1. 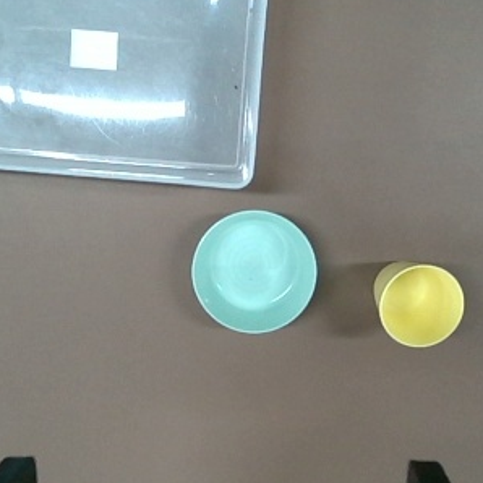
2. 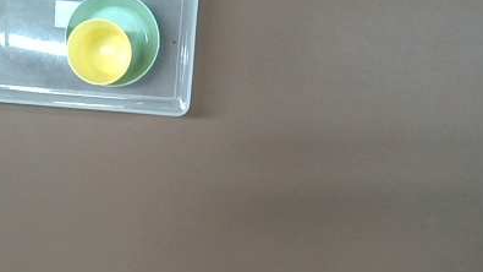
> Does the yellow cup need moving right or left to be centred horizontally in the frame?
right
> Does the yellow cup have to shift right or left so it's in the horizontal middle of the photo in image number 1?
left
